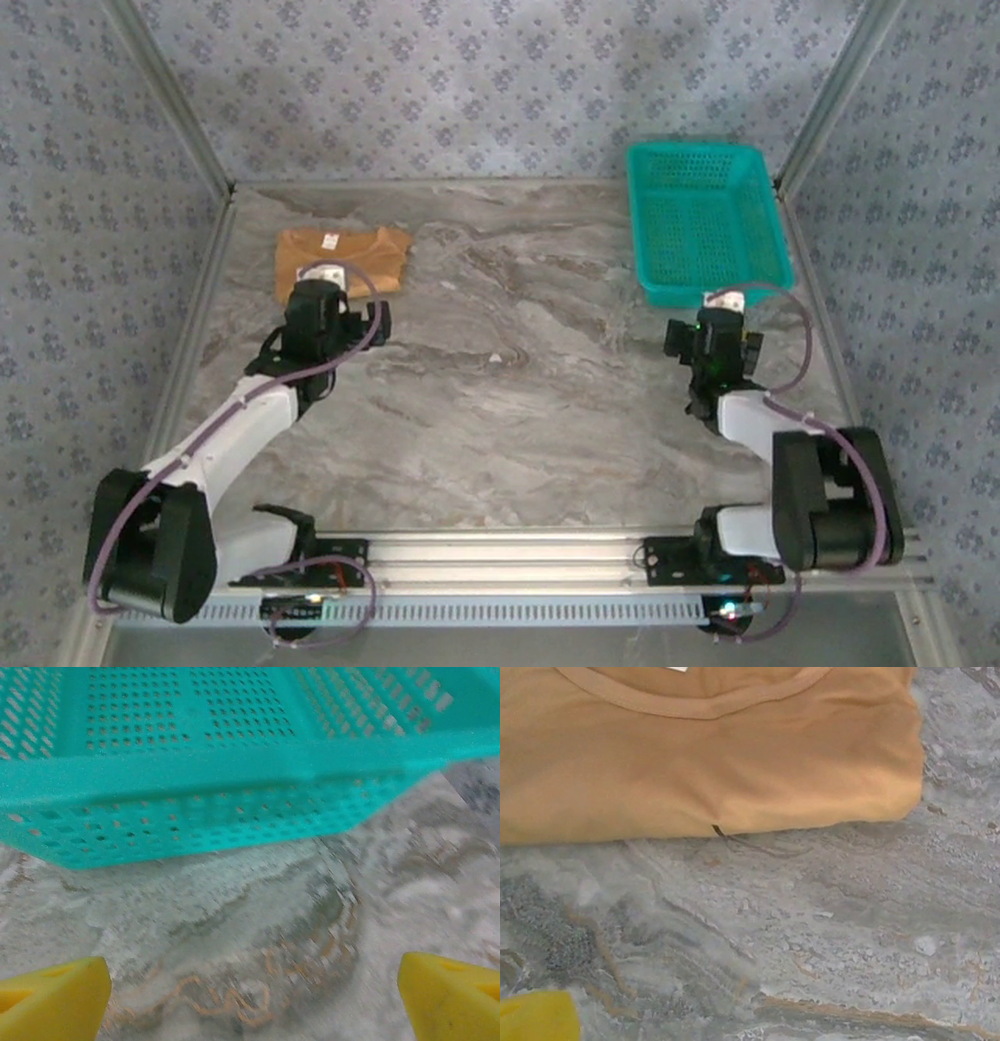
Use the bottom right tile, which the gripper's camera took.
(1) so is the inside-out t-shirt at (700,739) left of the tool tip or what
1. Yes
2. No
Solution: 1.
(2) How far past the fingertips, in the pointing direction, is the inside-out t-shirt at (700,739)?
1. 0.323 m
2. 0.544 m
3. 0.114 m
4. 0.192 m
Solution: 4.
